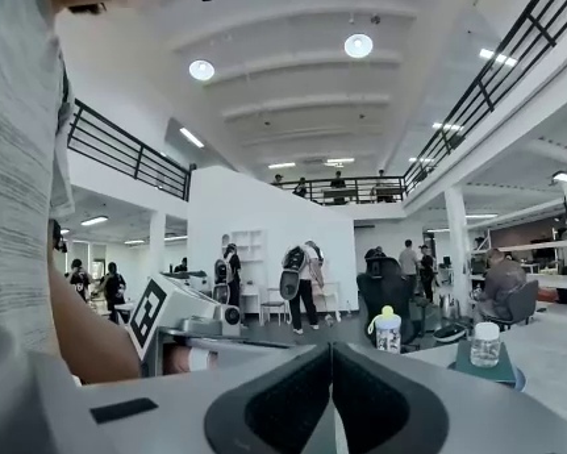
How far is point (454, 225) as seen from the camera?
266.5 cm

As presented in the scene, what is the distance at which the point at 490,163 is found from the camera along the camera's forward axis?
182.7cm

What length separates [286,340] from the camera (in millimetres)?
2771

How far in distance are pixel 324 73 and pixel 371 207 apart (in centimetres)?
405.4

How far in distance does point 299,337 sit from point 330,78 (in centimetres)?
643.8

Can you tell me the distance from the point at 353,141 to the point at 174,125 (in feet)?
21.03

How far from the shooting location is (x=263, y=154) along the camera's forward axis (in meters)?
8.77

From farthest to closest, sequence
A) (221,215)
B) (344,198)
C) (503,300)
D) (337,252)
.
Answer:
(344,198) > (221,215) > (337,252) > (503,300)

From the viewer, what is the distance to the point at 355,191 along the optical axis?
18.431 feet

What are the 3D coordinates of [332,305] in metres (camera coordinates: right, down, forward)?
(0.925, 1.570, 3.655)

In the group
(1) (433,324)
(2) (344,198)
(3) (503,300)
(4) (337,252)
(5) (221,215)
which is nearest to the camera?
(3) (503,300)

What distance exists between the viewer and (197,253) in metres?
4.66

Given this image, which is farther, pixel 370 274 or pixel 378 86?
pixel 378 86

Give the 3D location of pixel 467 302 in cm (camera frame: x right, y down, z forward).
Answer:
(305.7, 124.9, 229.0)

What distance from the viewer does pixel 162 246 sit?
13.964 ft

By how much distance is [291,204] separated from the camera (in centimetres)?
438.4

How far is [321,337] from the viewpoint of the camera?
2731 mm

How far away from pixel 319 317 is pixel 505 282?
3.19 m

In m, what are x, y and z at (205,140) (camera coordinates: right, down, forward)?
(-2.540, -2.759, 6.231)

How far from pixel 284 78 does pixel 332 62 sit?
1.38 meters

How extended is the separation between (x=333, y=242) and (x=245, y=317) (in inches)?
97.70

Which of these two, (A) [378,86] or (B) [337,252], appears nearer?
(B) [337,252]
